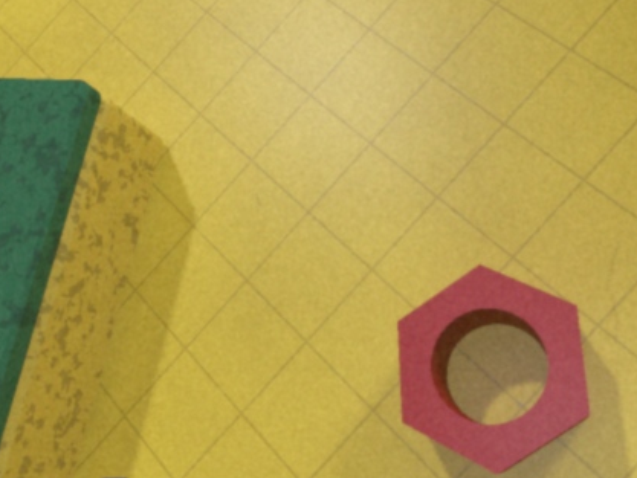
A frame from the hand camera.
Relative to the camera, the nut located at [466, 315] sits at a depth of 118 mm.
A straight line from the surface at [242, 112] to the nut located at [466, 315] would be 83 mm long.
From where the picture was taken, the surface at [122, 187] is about 159 mm away.
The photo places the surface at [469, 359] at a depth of 129 mm.
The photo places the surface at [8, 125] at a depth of 151 mm.
